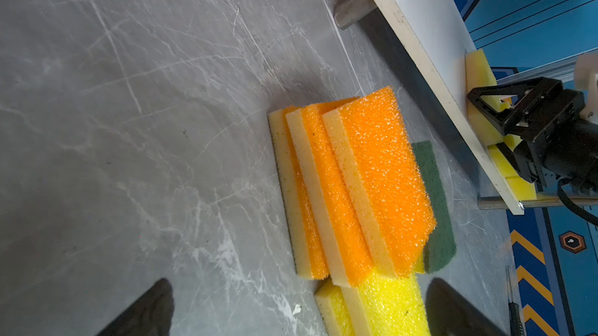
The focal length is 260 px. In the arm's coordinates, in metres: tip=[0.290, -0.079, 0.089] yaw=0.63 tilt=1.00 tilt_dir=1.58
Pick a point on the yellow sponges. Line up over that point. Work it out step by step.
Yellow sponges: pixel (389, 328)
Spot straight below the gripper: (204, 273)
Gap right in the image ≈ 0.117 m
Gap up in the image ≈ -0.041 m
Image right, in the arm's axes = (cos(yaw), sin(yaw)) = (cos(0.63), sin(0.63)) = (0.808, 0.589)
Image up, in the arm's axes = (-sin(yaw), cos(yaw)) = (-0.589, 0.808)
Move = gap right × image right + gap up × image up = 0.117 × (0.808, 0.589) + (-0.041) × (-0.589, 0.808) = (0.119, 0.036) m
Target = tip + move = (0.290, -0.079) + (0.119, 0.036) = (0.409, -0.043) m
Length of the move = √(0.119² + 0.036²) = 0.124 m
Lined up before moving (within 0.02 m)? 0.124 ≥ 0.02, so no
